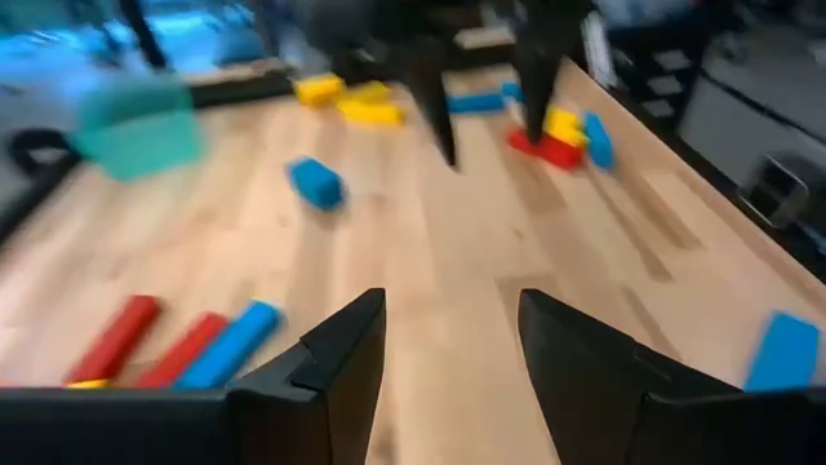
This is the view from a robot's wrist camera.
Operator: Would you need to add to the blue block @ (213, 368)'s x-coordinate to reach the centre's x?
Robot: Yes.
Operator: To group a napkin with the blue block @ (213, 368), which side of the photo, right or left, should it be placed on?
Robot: Left.
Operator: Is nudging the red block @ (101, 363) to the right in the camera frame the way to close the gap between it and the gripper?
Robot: Yes.
